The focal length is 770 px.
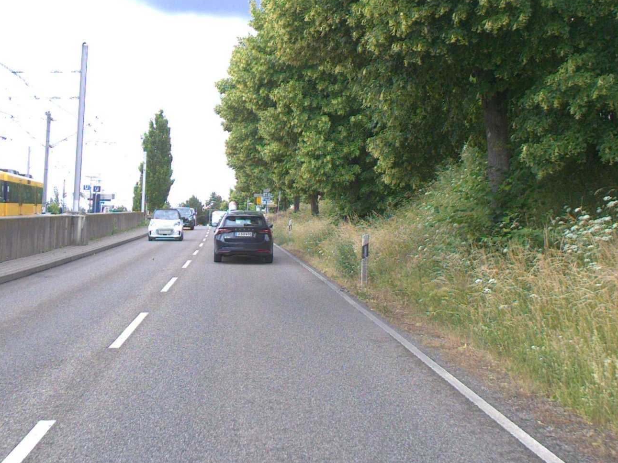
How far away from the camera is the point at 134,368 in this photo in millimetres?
7498

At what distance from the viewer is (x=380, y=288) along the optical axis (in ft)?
47.9

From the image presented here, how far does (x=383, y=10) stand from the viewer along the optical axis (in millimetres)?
11013

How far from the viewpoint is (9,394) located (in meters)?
6.38

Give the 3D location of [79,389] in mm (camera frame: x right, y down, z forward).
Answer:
(-1963, 1289, 6555)

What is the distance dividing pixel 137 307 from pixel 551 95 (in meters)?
6.80

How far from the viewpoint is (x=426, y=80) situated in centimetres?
1328

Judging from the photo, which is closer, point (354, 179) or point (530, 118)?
point (530, 118)

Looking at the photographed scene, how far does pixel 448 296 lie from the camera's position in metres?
11.4

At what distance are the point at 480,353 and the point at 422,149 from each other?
6858 millimetres

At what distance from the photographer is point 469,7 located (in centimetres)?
1064

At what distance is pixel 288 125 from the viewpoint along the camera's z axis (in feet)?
84.3

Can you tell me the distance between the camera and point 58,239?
24.8m

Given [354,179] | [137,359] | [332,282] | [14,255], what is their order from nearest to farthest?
[137,359] → [332,282] → [14,255] → [354,179]

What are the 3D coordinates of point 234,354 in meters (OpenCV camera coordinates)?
(-0.80, 1.27, 8.37)

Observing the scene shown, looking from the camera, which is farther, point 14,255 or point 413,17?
point 14,255

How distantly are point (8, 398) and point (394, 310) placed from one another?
23.6ft

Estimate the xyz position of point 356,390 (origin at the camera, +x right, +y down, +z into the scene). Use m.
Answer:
(0.41, 1.31, 6.82)

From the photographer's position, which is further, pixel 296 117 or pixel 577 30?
pixel 296 117

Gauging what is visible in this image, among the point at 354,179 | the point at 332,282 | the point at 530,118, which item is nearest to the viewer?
the point at 530,118

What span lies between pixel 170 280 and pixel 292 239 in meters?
17.8

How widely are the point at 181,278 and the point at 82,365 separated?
977cm

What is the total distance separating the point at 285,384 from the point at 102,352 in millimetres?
2367
